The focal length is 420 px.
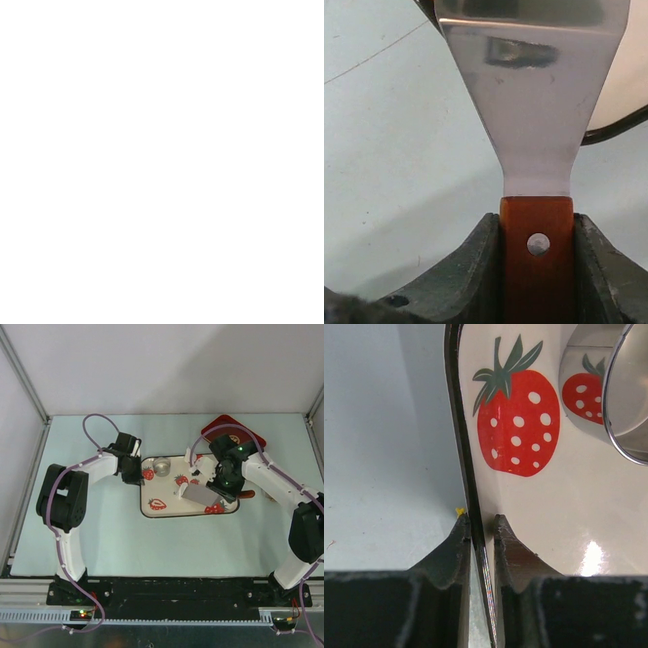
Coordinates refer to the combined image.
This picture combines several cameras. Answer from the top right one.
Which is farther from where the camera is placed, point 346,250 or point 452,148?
point 346,250

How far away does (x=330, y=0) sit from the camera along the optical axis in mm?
204

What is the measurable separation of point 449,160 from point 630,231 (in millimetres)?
146

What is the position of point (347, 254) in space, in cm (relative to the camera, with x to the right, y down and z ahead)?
(-10.0, 6.8, 32.0)

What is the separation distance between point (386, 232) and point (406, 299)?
0.754 ft

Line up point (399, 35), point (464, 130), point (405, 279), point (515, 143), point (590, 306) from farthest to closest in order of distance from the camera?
point (405, 279) → point (464, 130) → point (399, 35) → point (515, 143) → point (590, 306)

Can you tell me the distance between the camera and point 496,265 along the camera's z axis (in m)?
0.114

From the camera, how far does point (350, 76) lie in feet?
0.751

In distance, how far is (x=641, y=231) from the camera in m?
0.304

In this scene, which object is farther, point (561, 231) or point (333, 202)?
point (333, 202)

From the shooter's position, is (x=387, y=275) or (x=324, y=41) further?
(x=387, y=275)

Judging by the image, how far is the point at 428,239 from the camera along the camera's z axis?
31.0cm

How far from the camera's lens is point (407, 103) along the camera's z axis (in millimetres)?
238

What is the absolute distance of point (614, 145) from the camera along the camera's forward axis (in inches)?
10.00

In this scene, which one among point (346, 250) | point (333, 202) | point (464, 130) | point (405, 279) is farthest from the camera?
point (405, 279)

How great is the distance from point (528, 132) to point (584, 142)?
0.143 meters

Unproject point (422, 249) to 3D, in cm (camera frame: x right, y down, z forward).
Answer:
(-4.6, 6.5, 31.6)

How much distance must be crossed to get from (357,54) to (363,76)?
12mm

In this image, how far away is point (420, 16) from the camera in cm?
20.8

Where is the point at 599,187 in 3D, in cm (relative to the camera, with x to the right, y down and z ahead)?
(7.7, 1.8, 27.7)

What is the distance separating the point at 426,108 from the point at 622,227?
0.167 m

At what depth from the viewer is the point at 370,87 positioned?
23.2cm

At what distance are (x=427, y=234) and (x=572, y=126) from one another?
0.704 ft
